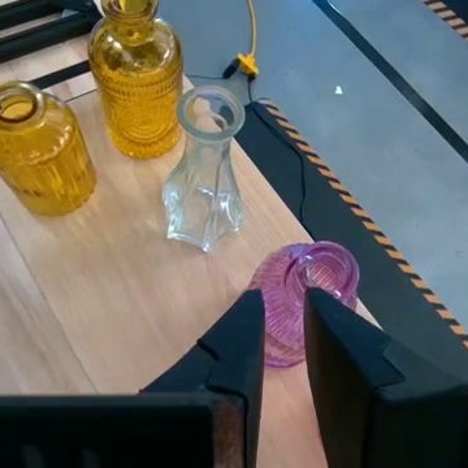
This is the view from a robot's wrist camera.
To blur out the yellow vase located at (134, 40) for privacy, which half of the image should I blur, left or right?

Left

If a scanner moves across this frame right to left, which of the pink ribbed vase located at (307, 265) or the yellow vase located at (134, 40) gets scanned earlier?

The pink ribbed vase

Of left or right, which half of the picture lacks the pink ribbed vase located at (307, 265)?

Left

